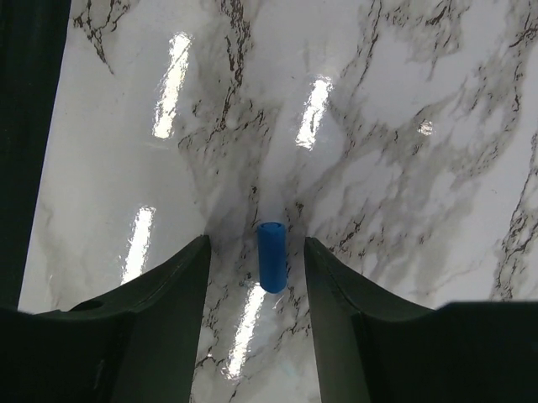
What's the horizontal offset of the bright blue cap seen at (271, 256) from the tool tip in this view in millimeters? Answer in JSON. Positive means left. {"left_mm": -7}
